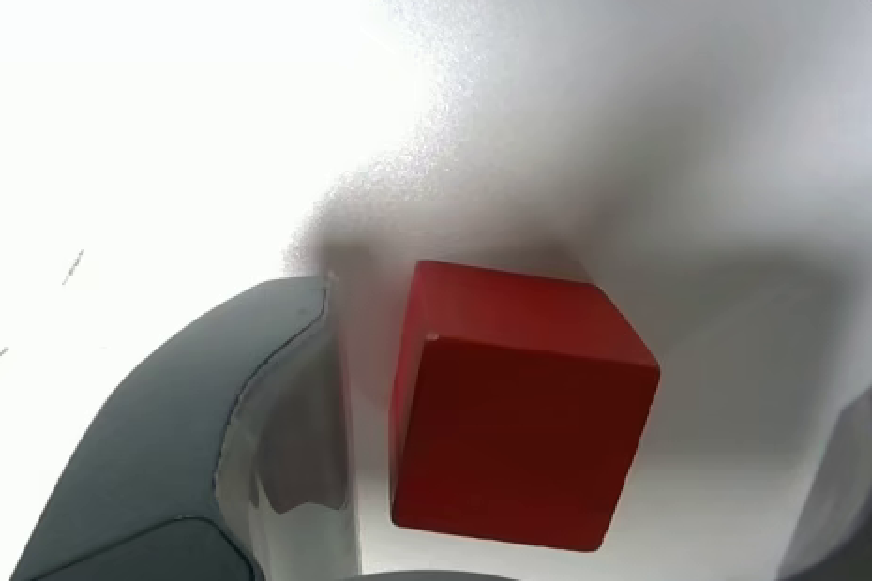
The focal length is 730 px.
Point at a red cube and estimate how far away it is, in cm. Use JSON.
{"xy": [524, 383], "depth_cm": 12.1}
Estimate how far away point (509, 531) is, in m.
0.13
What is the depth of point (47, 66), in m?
0.14
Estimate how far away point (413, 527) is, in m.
0.14
